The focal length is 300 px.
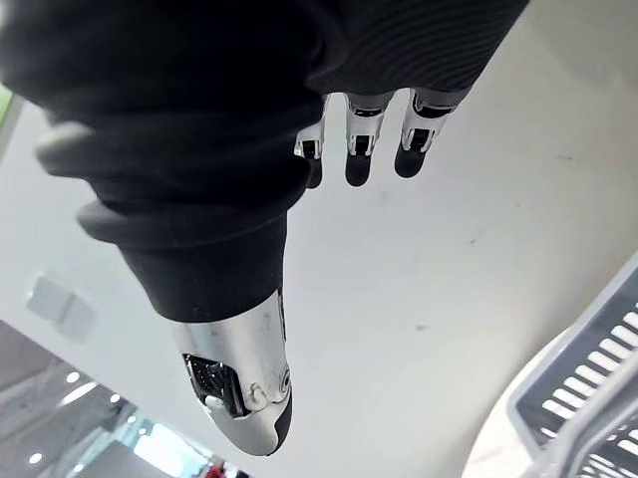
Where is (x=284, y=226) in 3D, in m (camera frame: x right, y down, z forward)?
(-0.007, -0.006, 0.078)

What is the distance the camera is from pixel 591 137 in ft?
1.778

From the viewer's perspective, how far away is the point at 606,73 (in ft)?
1.742

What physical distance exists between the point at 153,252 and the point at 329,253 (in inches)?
21.06

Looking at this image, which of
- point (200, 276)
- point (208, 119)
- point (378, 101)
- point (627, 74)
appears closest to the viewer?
point (208, 119)

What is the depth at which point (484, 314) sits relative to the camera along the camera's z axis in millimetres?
577

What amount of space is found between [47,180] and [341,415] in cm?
81.2

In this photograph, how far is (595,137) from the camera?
1.776 ft

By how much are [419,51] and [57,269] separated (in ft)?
2.810

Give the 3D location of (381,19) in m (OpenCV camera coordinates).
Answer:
(0.018, -0.057, 0.075)

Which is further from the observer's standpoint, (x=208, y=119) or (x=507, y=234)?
(x=507, y=234)

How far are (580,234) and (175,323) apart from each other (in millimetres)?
715

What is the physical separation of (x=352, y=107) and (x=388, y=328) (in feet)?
1.675

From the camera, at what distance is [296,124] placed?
53 mm

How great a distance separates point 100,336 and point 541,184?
0.954m

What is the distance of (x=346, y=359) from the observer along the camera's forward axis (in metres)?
0.605

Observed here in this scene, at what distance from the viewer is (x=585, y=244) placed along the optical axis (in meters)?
0.553

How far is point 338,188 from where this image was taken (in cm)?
58.5

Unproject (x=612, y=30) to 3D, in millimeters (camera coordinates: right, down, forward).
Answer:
(542, -394, 519)

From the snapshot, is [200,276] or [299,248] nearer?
[200,276]

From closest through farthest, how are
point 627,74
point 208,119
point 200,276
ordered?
point 208,119 → point 200,276 → point 627,74

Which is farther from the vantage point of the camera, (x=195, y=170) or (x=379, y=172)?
(x=379, y=172)

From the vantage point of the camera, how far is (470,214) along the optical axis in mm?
568
